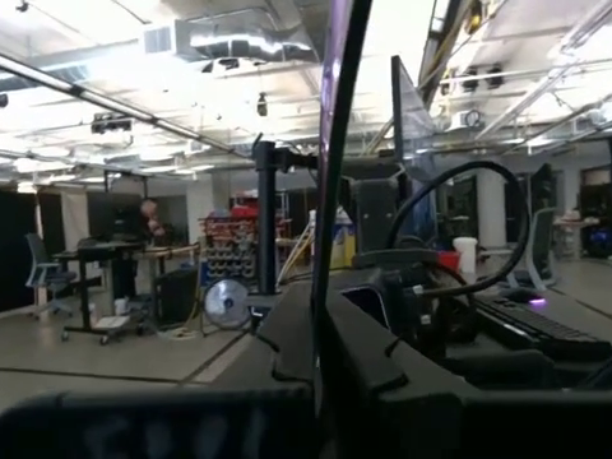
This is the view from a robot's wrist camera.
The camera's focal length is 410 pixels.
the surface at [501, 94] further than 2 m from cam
yes
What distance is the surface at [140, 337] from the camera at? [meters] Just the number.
3.50
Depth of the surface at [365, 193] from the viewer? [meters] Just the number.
0.47
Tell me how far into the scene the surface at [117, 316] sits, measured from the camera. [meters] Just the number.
3.39
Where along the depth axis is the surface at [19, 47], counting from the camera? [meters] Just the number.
3.61
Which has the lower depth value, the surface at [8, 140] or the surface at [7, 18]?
surface at [7, 18]
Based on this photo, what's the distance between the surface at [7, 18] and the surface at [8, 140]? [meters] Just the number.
1.81
